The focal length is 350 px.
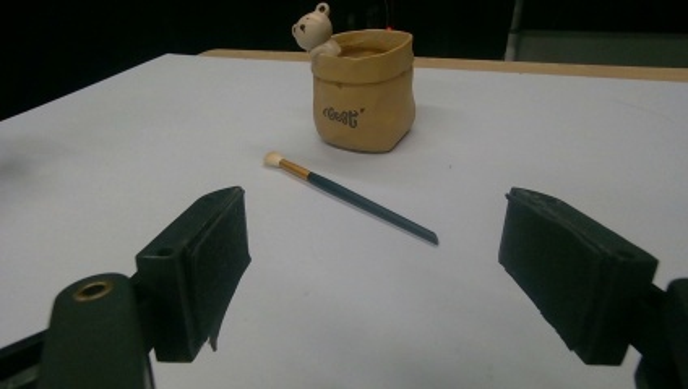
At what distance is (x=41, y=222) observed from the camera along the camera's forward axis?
27.1 cm

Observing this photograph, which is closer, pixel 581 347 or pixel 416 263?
pixel 581 347

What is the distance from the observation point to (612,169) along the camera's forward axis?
22.8 centimetres

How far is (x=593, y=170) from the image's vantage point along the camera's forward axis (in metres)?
0.23

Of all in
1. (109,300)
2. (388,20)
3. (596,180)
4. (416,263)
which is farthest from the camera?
(388,20)

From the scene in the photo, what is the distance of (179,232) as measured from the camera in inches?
2.81

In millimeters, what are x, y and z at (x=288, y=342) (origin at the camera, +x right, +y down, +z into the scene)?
(-26, 70, 165)

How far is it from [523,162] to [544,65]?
0.27 meters

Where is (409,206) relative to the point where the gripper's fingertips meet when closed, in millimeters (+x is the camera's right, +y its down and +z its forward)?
(34, 1, 115)

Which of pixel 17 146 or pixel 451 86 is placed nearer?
pixel 451 86

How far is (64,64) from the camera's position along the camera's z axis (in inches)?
26.91

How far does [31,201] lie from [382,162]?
29.7 centimetres

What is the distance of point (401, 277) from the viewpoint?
0.609 ft

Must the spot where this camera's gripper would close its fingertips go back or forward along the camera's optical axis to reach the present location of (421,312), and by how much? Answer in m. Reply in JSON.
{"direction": "forward", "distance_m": 0.056}

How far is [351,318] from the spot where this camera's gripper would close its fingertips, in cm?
8.0

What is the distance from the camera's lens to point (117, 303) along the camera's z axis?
57 mm

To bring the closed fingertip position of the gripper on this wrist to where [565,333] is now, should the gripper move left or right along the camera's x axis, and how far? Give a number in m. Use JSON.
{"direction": "right", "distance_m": 0.039}

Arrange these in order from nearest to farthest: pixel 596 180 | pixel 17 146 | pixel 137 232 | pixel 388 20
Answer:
pixel 596 180
pixel 137 232
pixel 17 146
pixel 388 20

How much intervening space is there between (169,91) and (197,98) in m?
0.06

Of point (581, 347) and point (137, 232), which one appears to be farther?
point (137, 232)

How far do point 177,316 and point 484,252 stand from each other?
16.5 centimetres

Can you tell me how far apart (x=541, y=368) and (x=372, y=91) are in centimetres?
18.7

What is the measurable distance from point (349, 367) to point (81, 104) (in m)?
0.53

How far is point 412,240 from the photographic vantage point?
205 mm

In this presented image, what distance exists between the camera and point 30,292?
21.3cm

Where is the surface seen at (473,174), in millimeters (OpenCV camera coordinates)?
(90, -14, 245)

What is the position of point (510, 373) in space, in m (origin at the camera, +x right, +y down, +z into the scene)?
(0.067, 0.072, 0.141)
